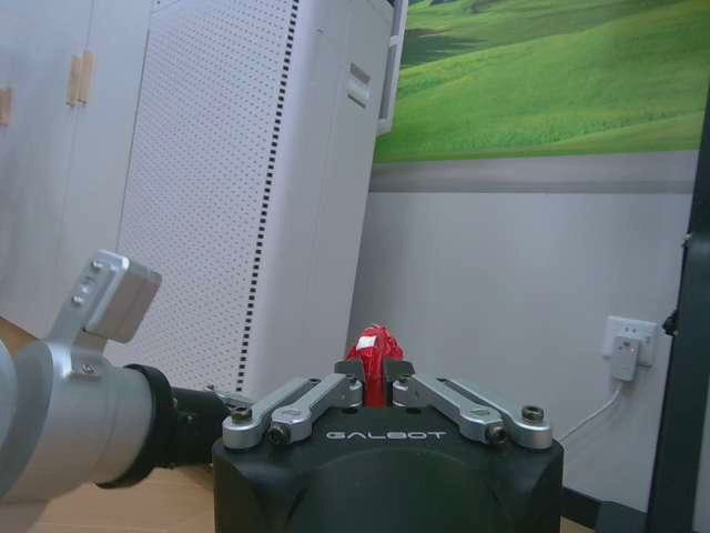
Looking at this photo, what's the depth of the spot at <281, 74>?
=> ~780 mm
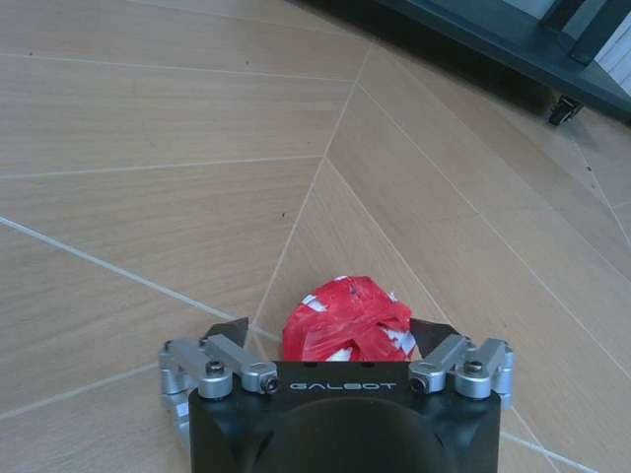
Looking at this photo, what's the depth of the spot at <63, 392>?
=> ~177 mm
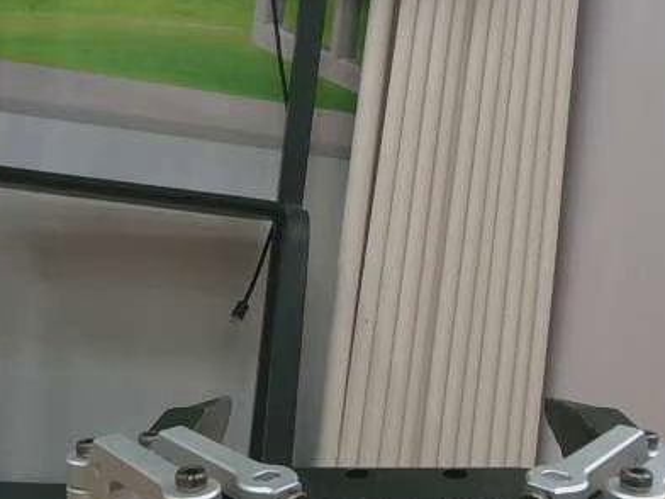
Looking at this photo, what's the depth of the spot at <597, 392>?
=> ~1008 mm
